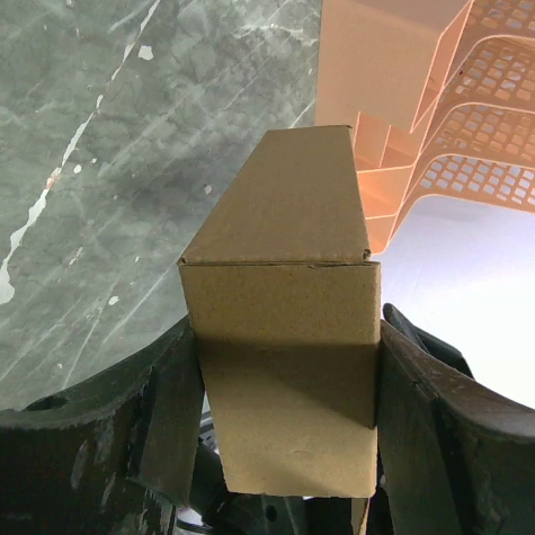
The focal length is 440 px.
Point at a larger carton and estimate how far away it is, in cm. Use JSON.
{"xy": [279, 276], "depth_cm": 11.0}
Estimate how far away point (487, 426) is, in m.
0.07
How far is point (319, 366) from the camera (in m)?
0.12
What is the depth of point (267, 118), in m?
0.32
